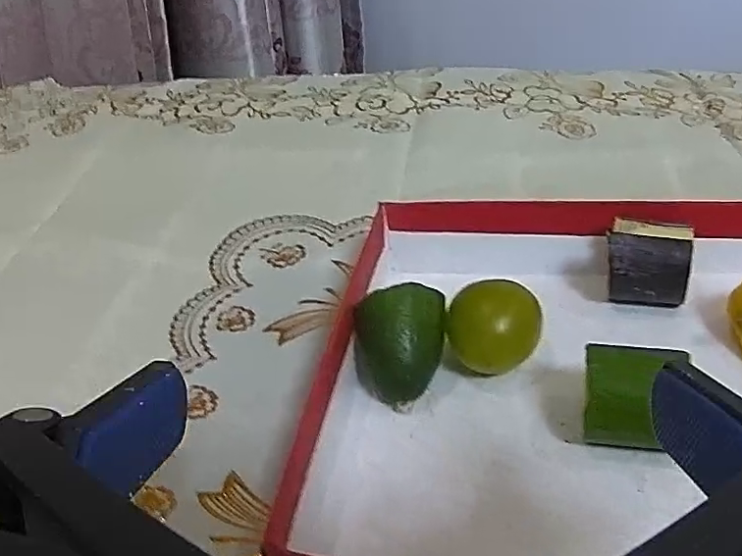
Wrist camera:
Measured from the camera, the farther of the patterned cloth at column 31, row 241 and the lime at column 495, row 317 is the patterned cloth.
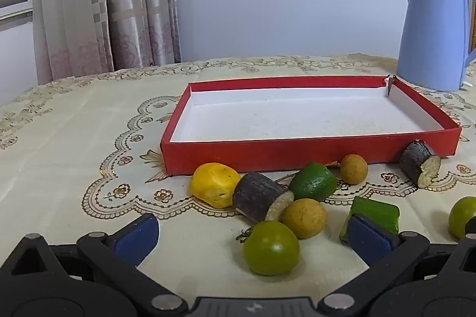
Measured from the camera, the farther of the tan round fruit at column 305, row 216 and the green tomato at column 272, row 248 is the tan round fruit.
